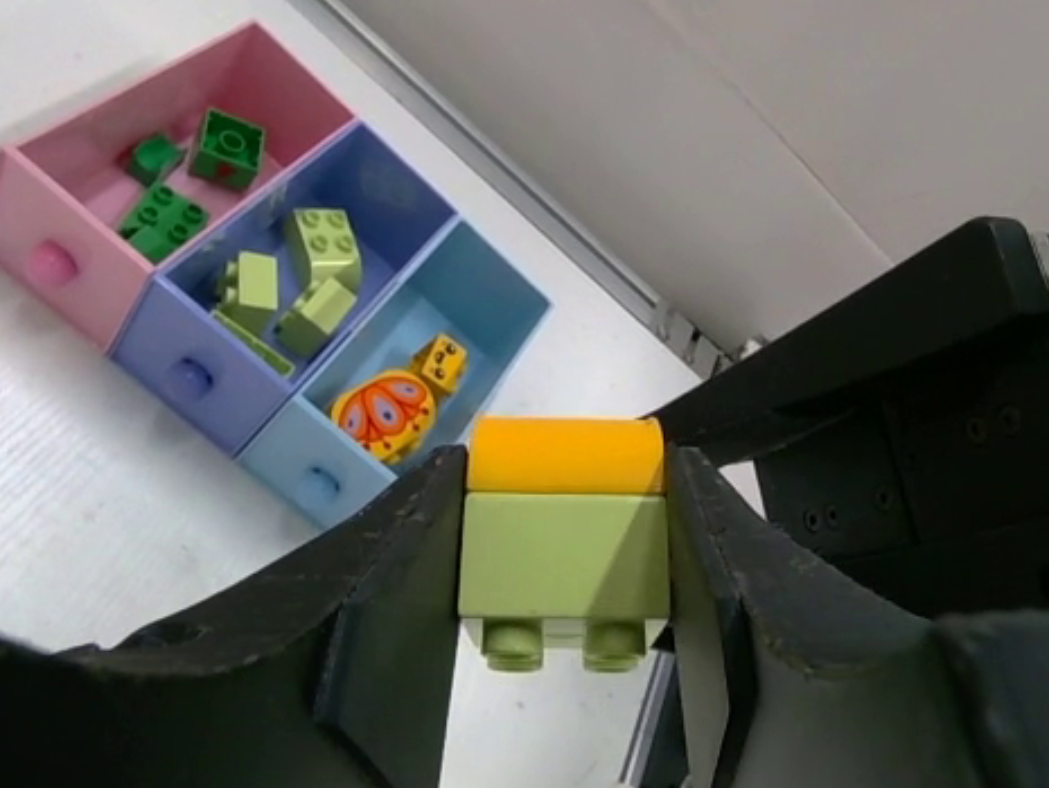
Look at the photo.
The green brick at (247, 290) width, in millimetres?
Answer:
I'd put it at 28mm.
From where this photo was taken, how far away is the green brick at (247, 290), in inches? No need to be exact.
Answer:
Roughly 17in from the viewpoint.
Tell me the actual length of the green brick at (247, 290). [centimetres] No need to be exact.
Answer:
About 4cm.
